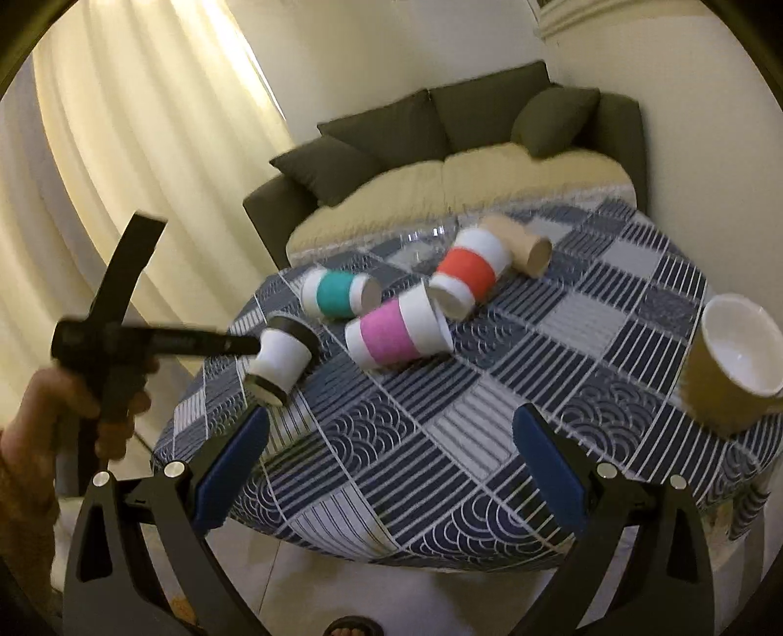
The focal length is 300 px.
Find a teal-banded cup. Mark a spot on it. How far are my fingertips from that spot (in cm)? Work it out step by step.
Where the fingertips would meet: pixel (390, 407), depth ≈ 12.9 cm
Teal-banded cup: pixel (330, 294), depth ≈ 37.9 cm
Forward = object depth − fingertip depth = 37.9 − 12.9 = 25.0 cm
Right of the fingertips ≈ -7.4 cm
Down from the fingertips ≈ -7.4 cm
Distance = √(forward² + right² + down²) = √(25.0² + (-7.4)² + (-7.4)²) = 27.1 cm
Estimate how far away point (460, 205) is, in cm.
78.5
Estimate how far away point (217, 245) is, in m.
1.01
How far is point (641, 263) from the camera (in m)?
0.27
